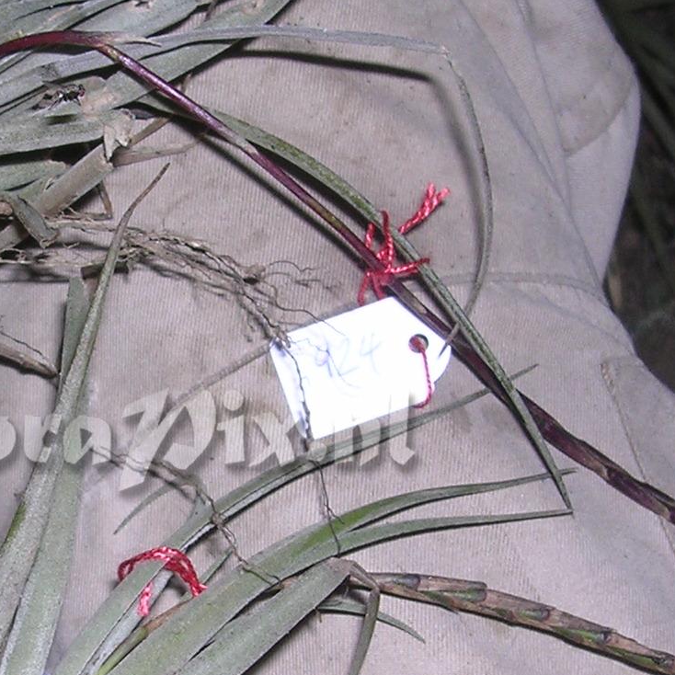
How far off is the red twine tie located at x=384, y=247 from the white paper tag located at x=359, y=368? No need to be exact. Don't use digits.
three centimetres
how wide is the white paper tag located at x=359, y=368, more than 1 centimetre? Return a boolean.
true
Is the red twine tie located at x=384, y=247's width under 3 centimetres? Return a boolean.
true
